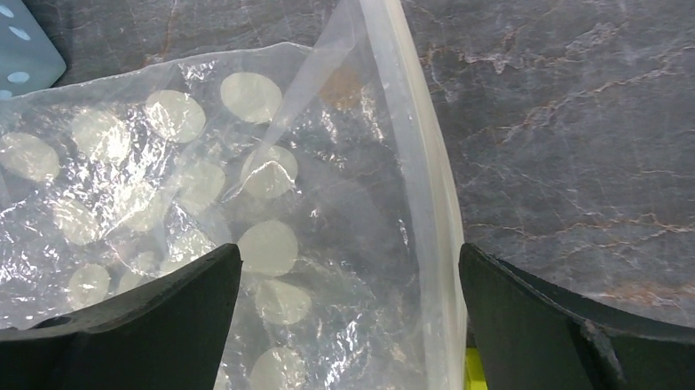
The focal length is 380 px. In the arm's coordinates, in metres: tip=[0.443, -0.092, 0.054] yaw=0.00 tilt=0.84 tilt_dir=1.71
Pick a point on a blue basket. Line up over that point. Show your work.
Blue basket: pixel (21, 64)
Spot straight below the gripper: (366, 232)
Offset right in the picture ≈ -0.172 m
Offset up in the picture ≈ 0.087 m
Picture right, in the arm's axes = (cos(yaw), sin(yaw)) = (cos(0.00), sin(0.00)) = (1.000, 0.000)
Picture up, in the arm's axes = (-sin(yaw), cos(yaw)) = (0.000, 1.000)
Move = offset right × picture right + offset up × picture up = -0.172 × (1.000, 0.000) + 0.087 × (0.000, 1.000) = (-0.172, 0.087) m
New position = tip + move = (0.443, -0.092) + (-0.172, 0.087) = (0.271, -0.005) m
Length of the move = √((-0.172)² + 0.087²) = 0.193 m
Lined up to begin with (within 0.02 m)? 0.193 ≥ 0.02, so no
